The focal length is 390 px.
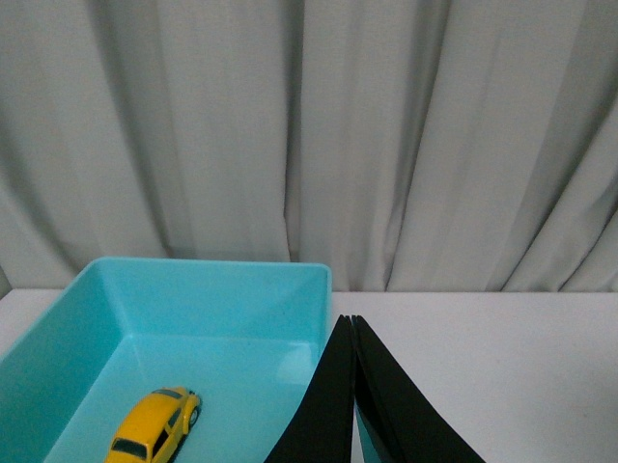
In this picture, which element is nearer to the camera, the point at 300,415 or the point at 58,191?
the point at 300,415

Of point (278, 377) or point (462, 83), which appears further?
point (278, 377)

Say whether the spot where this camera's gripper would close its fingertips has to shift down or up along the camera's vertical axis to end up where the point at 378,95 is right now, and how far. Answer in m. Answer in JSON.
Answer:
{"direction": "up", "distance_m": 0.148}

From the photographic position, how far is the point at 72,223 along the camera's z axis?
1.473 feet

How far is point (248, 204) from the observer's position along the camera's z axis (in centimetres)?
41.1

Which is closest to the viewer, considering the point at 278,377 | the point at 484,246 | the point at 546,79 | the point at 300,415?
the point at 300,415

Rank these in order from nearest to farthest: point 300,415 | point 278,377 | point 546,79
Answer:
point 300,415
point 546,79
point 278,377

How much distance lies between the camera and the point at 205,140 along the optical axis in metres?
0.369

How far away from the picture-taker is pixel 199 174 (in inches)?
15.46

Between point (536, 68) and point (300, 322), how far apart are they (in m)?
0.324

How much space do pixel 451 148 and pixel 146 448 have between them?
0.362 meters

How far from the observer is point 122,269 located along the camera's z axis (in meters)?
0.391

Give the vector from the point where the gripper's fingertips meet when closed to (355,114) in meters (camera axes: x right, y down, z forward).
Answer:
(0.035, -0.135, 0.254)

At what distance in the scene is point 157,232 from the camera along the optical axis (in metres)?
0.448

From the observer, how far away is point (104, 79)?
338 millimetres

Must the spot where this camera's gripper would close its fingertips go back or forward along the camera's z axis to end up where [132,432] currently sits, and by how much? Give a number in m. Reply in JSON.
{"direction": "forward", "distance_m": 0.179}

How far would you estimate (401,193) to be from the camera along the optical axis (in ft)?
1.379

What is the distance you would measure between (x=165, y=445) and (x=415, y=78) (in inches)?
14.75

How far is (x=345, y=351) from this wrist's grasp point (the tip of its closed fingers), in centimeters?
2.0

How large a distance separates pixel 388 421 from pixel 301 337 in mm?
370

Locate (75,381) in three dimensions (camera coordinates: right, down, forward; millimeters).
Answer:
(-215, 133, 352)

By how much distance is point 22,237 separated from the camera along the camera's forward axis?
456 millimetres

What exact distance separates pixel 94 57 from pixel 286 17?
16.8cm

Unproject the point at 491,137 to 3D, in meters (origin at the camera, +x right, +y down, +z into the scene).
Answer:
(0.174, -0.095, 0.364)

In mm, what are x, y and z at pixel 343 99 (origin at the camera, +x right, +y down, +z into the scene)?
(31, -124, 348)

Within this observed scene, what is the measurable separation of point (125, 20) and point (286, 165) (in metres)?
0.188

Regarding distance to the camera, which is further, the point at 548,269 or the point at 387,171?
the point at 548,269
